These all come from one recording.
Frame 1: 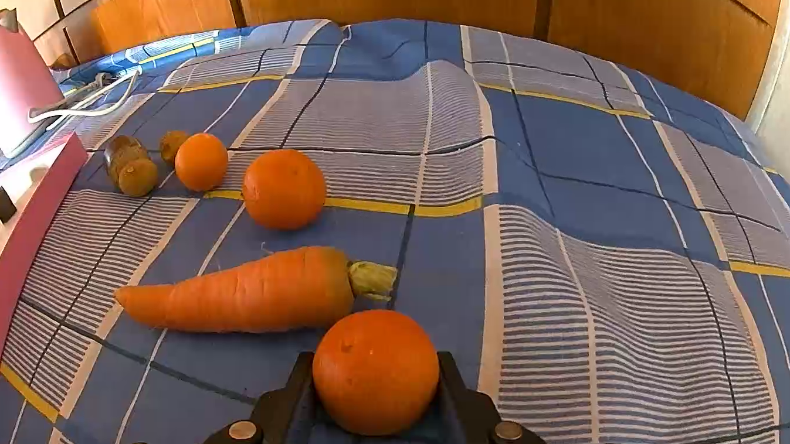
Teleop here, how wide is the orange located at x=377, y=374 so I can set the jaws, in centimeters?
About 3.7 centimeters.
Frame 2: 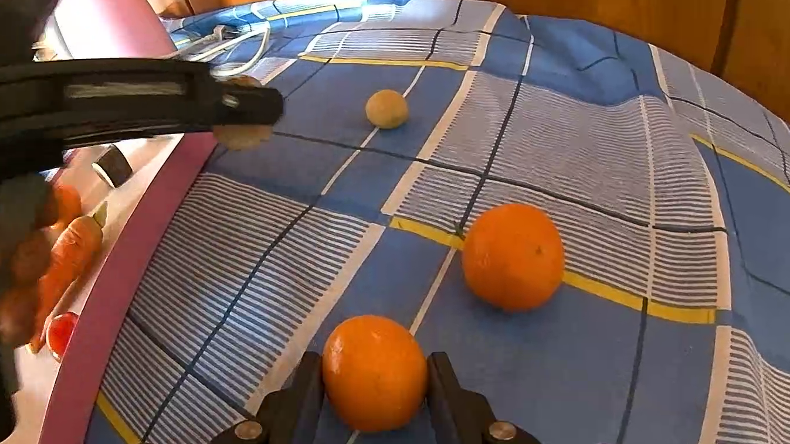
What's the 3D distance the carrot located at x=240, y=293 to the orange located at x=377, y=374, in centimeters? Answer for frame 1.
About 6.2 centimeters.
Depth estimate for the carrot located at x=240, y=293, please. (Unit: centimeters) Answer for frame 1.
About 12.6 centimeters.
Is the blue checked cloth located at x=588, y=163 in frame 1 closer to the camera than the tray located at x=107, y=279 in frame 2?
Nope.
